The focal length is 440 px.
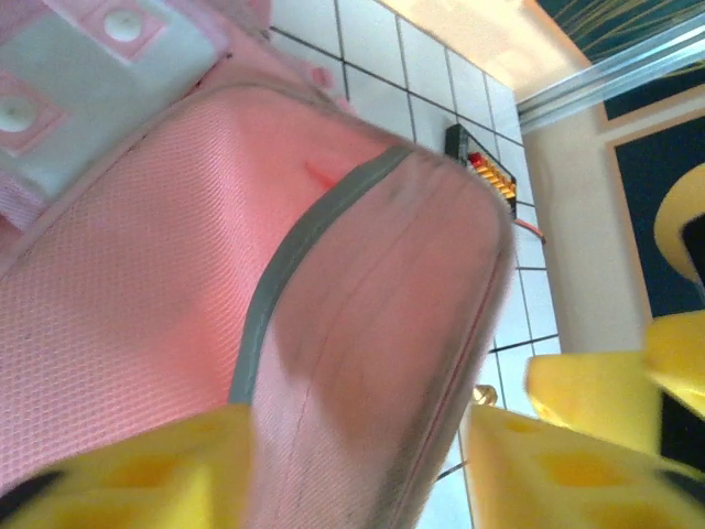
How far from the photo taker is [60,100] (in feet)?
0.589

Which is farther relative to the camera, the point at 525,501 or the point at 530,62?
the point at 530,62

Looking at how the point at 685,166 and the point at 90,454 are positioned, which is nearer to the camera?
the point at 90,454

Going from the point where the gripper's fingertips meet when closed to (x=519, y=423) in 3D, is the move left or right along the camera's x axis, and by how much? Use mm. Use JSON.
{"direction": "right", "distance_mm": 30}

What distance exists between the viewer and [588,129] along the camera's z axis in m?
0.693

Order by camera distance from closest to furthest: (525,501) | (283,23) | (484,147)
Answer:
(525,501) → (283,23) → (484,147)

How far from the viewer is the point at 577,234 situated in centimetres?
69.2

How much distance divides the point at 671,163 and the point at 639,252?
13.3 cm

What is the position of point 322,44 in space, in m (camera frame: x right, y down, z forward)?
(-0.026, -0.207, 0.402)

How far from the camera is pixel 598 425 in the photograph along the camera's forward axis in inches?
6.51

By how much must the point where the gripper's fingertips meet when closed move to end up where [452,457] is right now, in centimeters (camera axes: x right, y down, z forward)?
(9.7, 15.0, 32.5)

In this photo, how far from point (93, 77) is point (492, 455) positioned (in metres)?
0.213

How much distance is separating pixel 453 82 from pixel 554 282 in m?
0.347

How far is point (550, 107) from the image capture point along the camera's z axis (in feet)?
2.358

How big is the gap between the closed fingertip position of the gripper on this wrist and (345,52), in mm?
411

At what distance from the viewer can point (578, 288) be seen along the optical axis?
684 mm

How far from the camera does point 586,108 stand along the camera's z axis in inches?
27.39

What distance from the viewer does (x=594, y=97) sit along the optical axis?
68.0cm

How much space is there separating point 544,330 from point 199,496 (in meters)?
0.637

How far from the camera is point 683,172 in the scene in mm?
606

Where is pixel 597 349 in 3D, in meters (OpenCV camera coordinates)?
(0.378, 0.127, 0.662)

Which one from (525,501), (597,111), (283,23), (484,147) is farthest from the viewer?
(597,111)

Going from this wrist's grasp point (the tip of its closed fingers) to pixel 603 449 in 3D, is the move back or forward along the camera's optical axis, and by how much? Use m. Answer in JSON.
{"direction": "back", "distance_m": 0.023}

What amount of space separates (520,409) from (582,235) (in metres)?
0.316

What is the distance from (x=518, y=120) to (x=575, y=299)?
1.041 ft

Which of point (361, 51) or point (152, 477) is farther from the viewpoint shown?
point (361, 51)

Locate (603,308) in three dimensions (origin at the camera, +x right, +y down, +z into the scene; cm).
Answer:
(38.5, 6.2, 65.9)
